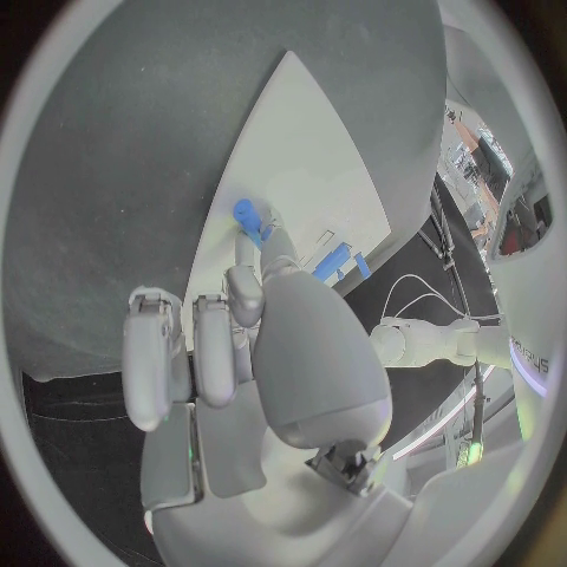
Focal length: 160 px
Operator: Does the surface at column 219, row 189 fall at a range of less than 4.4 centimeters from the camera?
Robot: No
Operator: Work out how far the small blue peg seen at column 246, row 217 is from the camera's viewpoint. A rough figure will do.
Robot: About 10 centimeters
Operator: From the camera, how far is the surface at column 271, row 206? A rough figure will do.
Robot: About 12 centimeters
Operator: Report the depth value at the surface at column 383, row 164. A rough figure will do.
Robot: About 13 centimeters
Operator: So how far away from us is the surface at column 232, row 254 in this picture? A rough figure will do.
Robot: About 14 centimeters
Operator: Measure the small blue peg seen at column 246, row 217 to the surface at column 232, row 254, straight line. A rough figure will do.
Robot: About 5 centimeters
